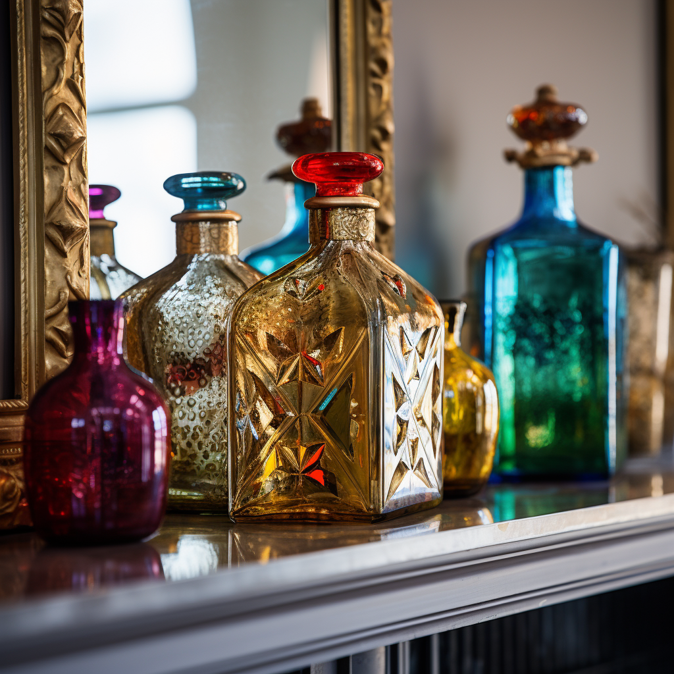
**How much distance separates the camera from the red glass stopper at (338, 172)?
A. 66.4 inches
B. 40.9 inches
C. 25.2 inches**
C

**Say how far the small yellow glass bottle at (466, 413) is from the brown glass stopper at (548, 131).
A. 10.1 inches
B. 4.6 inches**
A

**Tell me the depth offset from the spot at (153, 197) to the teal glass bottle at (552, 314).
A. 2.6 inches
B. 4.5 inches**
B

